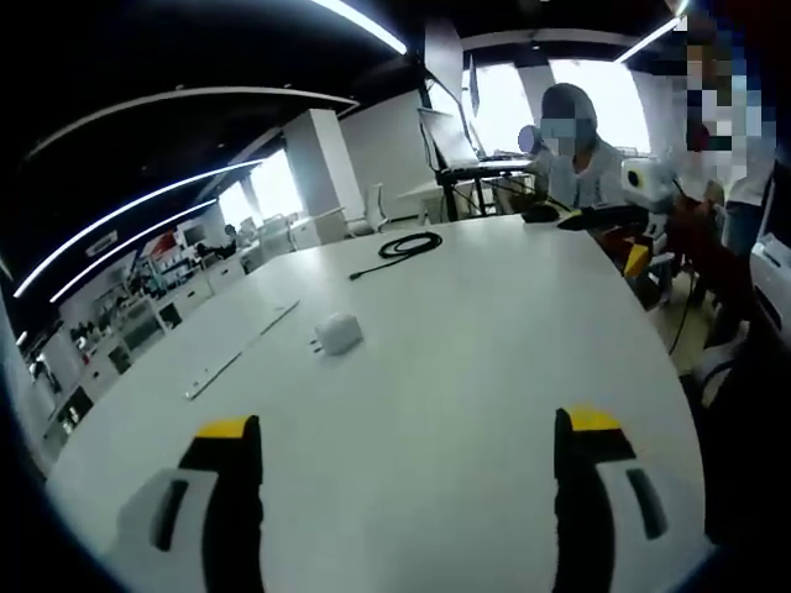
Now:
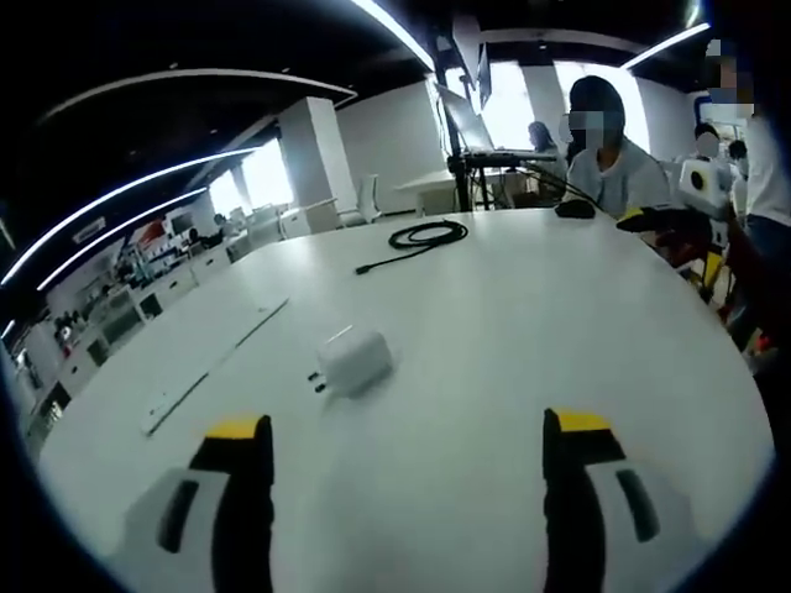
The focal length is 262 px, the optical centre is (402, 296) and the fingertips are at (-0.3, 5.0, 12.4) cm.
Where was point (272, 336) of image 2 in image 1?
[281, 338]
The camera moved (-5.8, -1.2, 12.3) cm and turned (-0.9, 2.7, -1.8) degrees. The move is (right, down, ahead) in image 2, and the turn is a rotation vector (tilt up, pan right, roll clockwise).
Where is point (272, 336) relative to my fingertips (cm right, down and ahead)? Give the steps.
In image 1: (281, 338)
Lens distortion: too large to triangulate
Estimated depth ≈ 29.7 cm
Right of the camera ≈ -16.3 cm
Down from the camera ≈ 5.0 cm
Offset = (right, down, depth) − fingertips = (-16.3, 5.0, 29.7) − (-0.3, 5.0, 12.4) = (-16.0, 0.0, 17.3) cm
Would the fingertips close on that exact spot? no
